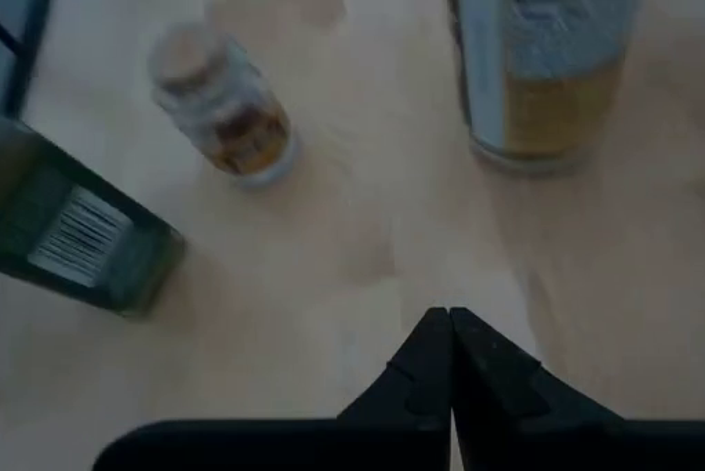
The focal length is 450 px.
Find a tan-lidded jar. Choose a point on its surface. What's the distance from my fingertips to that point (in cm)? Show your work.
Where the fingertips would meet: at (450, 327), depth ~ 10.9 cm
Tan-lidded jar: at (244, 127), depth ~ 18.3 cm
Ahead = object depth - fingertip depth = 18.3 - 10.9 = 7.4 cm
Right of the fingertips ~ -7.7 cm
Down from the fingertips ~ -6.9 cm
Distance = sqrt(ahead**2 + right**2 + down**2) = sqrt(7.4**2 + (-7.7)**2 + (-6.9)**2) = 12.7 cm
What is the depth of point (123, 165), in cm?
23.5
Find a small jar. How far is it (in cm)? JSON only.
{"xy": [224, 111], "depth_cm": 17.2}
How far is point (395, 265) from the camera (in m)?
0.178
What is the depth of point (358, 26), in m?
0.243
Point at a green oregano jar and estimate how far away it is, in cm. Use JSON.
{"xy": [65, 221], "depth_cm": 14.8}
